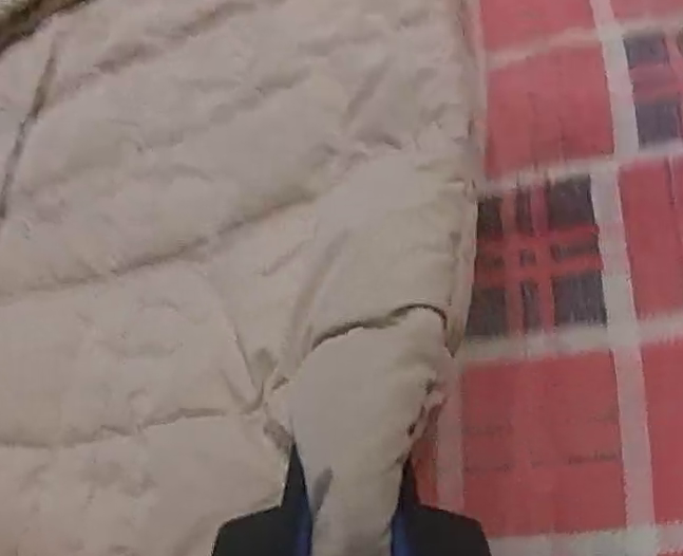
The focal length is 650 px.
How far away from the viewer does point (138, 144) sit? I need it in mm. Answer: That's 265 millimeters.
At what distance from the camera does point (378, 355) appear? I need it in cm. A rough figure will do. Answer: Roughly 13 centimeters.
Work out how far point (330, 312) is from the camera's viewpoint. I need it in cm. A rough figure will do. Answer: Roughly 14 centimeters.
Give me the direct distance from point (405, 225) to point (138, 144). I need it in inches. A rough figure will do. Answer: Looks like 6 inches.
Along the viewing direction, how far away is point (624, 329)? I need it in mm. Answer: That's 146 millimeters.
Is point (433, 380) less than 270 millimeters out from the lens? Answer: Yes
